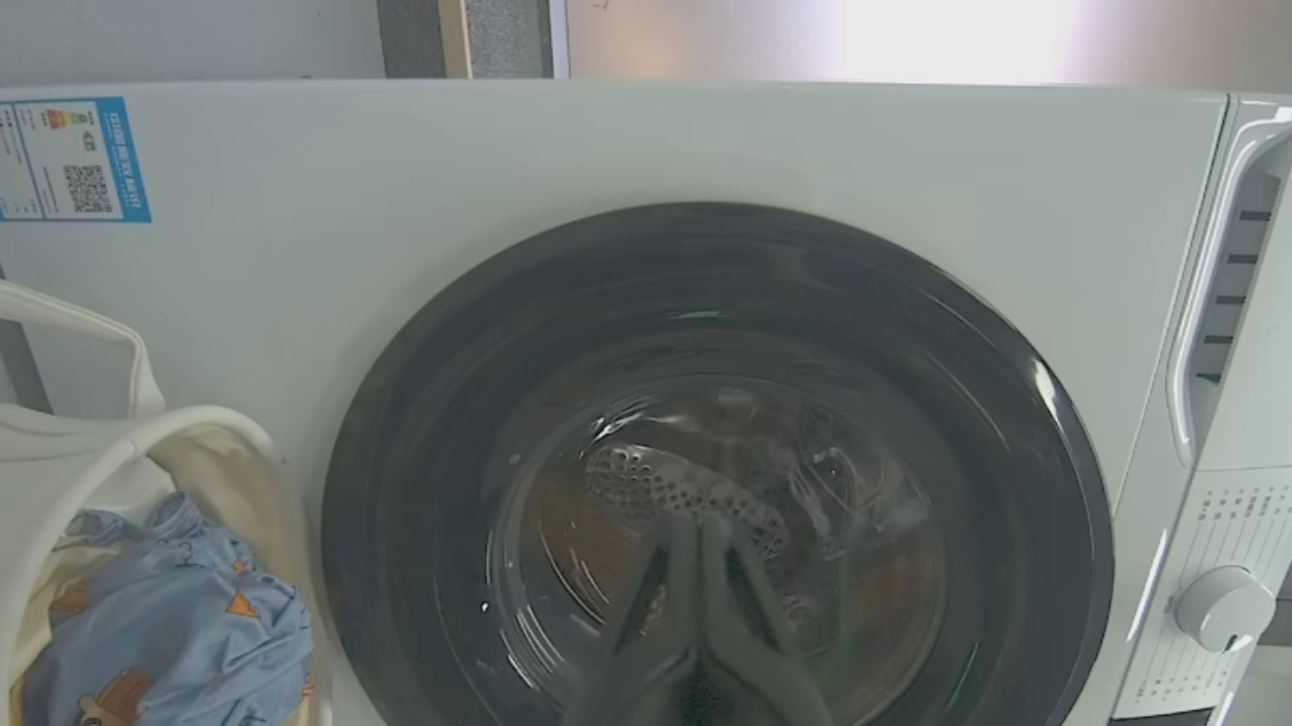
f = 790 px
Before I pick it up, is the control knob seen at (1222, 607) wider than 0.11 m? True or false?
false
